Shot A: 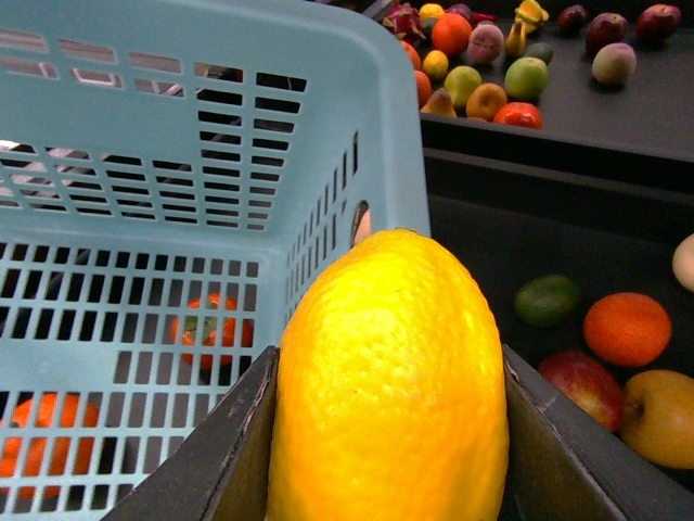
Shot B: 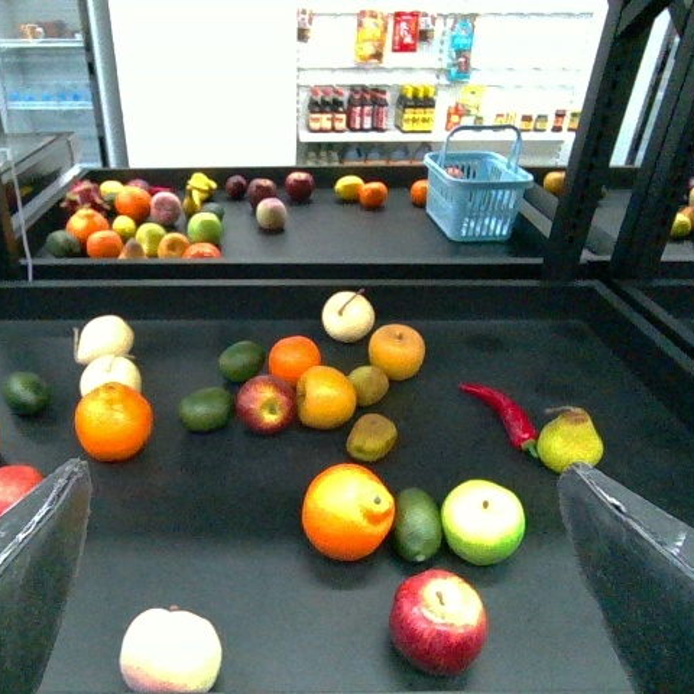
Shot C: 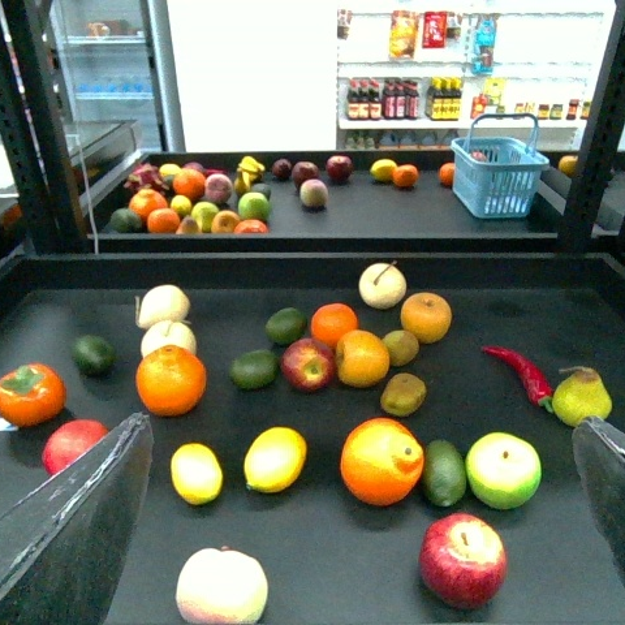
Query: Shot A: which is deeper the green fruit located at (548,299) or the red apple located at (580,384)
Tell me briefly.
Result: Probably the green fruit.
